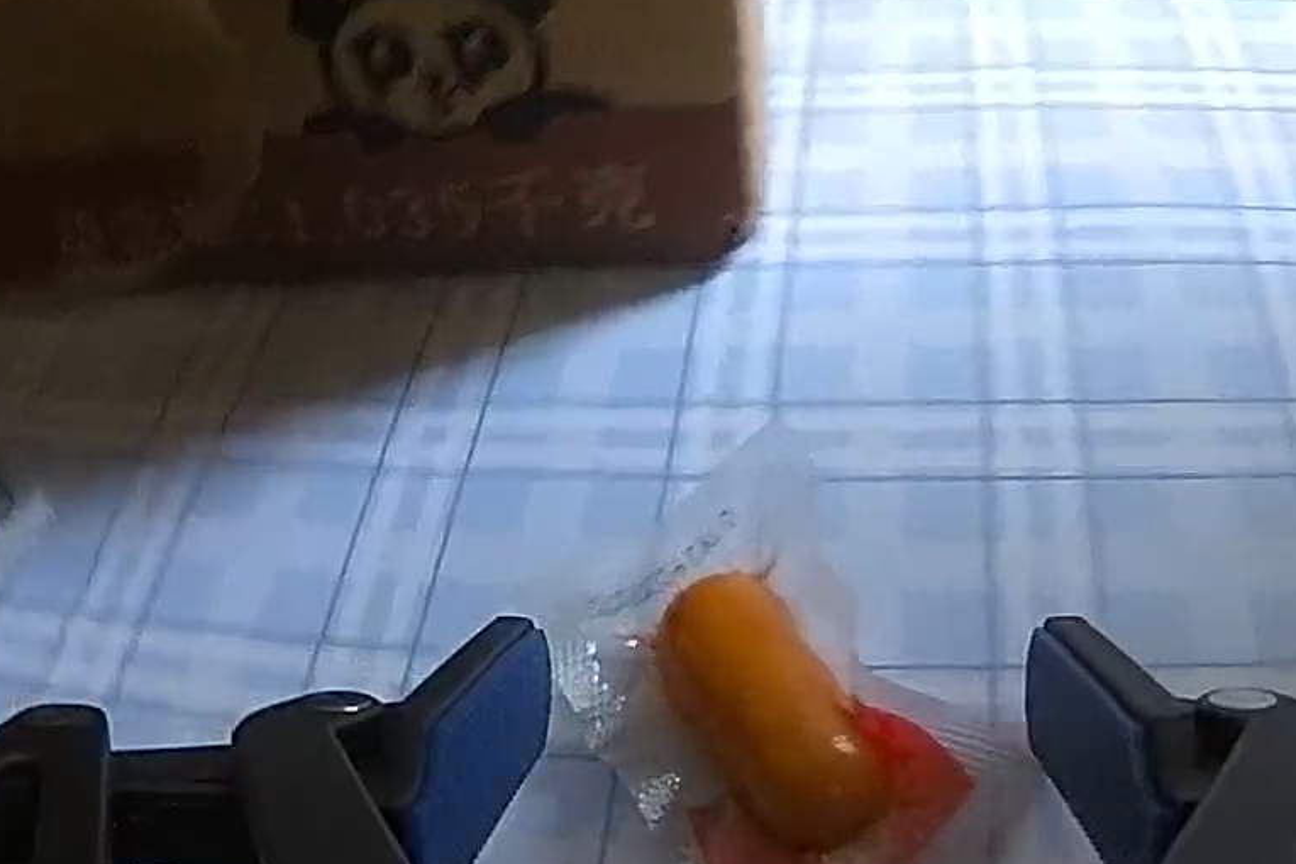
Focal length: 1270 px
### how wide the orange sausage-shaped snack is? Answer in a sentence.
The real width of the orange sausage-shaped snack is roughly 0.8 inches.

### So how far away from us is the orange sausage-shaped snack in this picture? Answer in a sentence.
Along the camera's viewing axis, the orange sausage-shaped snack is 6.3 inches out.

